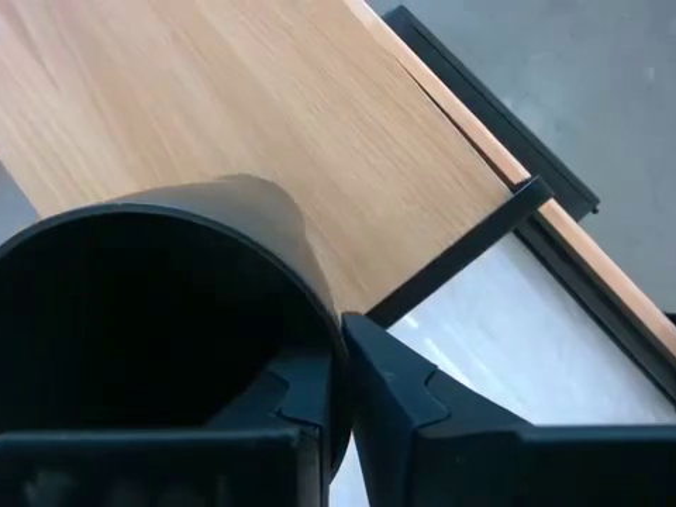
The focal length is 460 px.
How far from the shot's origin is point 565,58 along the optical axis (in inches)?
47.87

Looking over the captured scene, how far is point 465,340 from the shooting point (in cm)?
38.0

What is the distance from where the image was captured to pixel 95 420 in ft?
0.378

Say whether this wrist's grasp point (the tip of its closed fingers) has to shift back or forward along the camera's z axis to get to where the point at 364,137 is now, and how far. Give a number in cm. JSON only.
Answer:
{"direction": "forward", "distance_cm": 12.7}

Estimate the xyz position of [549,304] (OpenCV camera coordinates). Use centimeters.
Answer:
(17.0, 4.2, 38.4)

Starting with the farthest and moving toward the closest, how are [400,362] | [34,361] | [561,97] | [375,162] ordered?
[561,97] → [375,162] → [34,361] → [400,362]

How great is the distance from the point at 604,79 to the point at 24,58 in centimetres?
134.2

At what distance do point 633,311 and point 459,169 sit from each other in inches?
9.31

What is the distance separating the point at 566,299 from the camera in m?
0.385

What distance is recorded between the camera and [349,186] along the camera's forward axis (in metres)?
0.233

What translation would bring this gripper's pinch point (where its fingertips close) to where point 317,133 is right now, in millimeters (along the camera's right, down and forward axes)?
(-13, -81, 127)

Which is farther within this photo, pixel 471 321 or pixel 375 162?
pixel 471 321

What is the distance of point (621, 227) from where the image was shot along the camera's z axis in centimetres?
120.9

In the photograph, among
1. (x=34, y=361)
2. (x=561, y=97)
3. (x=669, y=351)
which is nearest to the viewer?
(x=34, y=361)

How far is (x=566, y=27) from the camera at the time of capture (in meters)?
1.222

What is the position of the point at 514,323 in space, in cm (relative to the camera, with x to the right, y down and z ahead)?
(14.2, 5.6, 38.2)

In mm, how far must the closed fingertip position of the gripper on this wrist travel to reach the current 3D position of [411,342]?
281

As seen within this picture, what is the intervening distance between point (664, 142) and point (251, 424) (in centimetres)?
145.8

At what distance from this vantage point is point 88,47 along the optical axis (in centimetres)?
24.0

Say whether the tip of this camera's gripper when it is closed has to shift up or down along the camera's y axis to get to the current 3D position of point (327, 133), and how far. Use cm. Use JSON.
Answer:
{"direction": "up", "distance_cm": 8.1}

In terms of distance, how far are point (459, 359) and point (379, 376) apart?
1.059 ft

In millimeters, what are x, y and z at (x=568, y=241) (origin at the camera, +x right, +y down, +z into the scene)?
(182, -9, 378)

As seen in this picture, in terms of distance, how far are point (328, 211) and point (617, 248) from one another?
3.946 feet

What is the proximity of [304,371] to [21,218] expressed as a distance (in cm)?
41.4

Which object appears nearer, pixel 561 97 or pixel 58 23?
pixel 58 23

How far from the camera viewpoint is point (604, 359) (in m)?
0.381

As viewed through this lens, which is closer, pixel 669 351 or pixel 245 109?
pixel 245 109
